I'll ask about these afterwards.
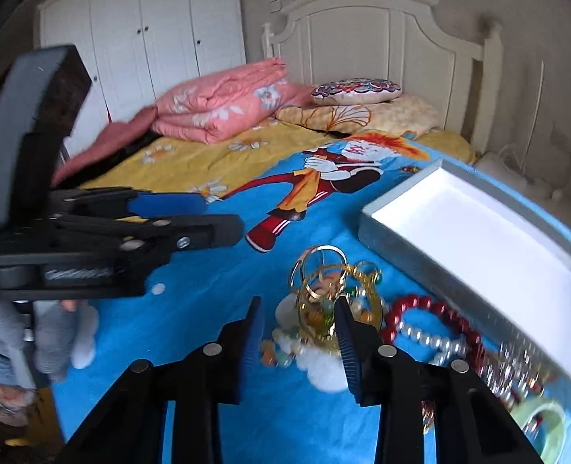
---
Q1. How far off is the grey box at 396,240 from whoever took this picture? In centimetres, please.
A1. 16.5

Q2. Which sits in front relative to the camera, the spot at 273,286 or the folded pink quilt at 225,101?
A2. spot at 273,286

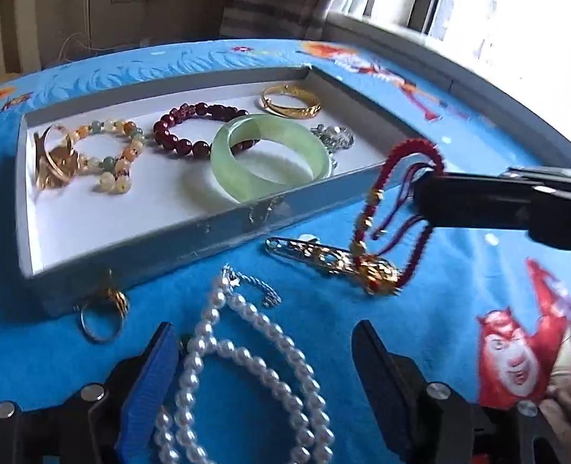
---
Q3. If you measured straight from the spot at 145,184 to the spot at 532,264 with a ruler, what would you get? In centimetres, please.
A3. 30.2

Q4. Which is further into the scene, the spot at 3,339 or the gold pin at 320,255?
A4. gold pin at 320,255

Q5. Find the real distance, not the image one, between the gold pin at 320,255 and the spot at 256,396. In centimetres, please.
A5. 8.1

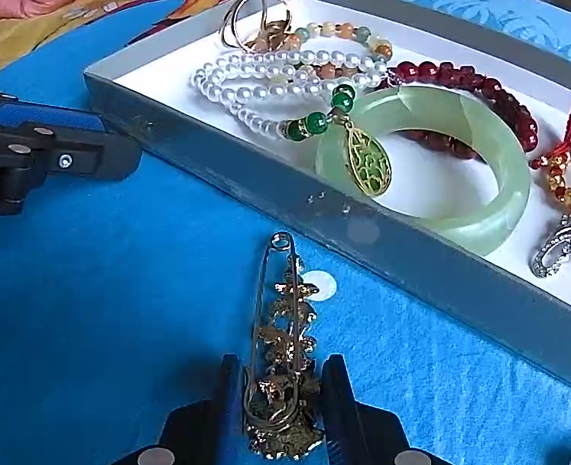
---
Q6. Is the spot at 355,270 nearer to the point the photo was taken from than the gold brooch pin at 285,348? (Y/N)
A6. N

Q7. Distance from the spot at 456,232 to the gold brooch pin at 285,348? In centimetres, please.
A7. 6.1

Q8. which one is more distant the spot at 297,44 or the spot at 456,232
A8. spot at 297,44

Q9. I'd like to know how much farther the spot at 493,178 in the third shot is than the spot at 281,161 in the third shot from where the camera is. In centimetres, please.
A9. 3.5

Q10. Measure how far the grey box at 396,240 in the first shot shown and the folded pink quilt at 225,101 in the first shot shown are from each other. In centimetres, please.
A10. 90.1

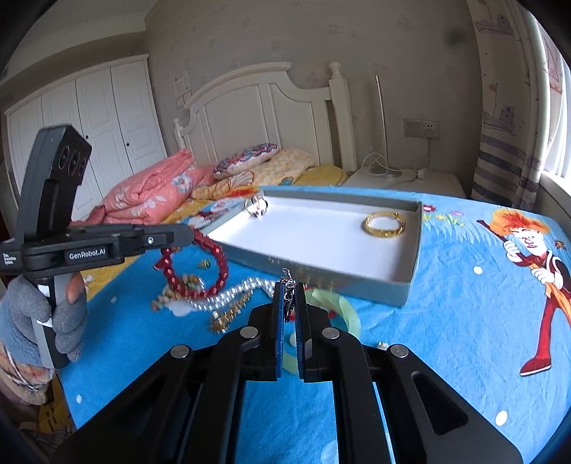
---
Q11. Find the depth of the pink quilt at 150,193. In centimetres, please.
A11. 94.1

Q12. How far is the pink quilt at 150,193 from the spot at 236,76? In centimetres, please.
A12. 86.7

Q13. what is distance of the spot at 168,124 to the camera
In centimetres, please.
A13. 174.7

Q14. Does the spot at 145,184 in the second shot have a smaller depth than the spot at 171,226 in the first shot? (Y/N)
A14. N

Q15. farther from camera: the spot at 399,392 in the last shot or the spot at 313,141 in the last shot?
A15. spot at 313,141 in the last shot

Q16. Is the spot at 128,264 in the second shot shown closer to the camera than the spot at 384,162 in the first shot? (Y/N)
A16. Y

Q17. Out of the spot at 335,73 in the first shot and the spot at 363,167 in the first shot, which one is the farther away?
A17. spot at 335,73 in the first shot

